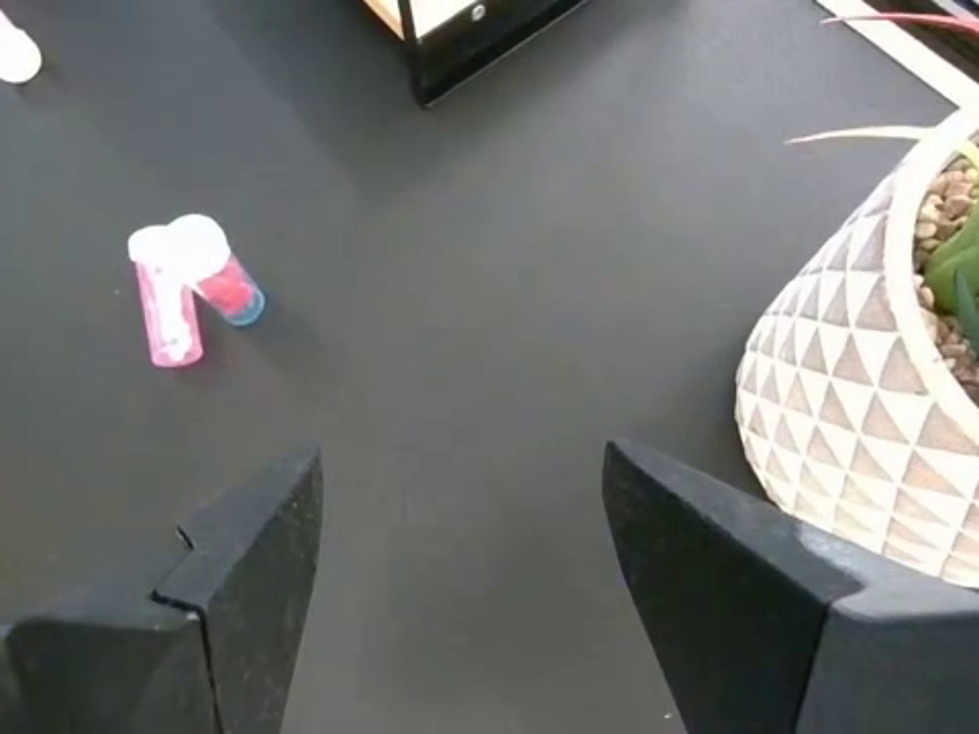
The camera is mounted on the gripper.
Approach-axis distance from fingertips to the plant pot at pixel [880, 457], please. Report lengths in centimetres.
6.4 cm.
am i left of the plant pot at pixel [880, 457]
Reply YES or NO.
YES.
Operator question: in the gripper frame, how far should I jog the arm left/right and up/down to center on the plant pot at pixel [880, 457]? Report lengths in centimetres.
11.6 cm right, 3.1 cm down.
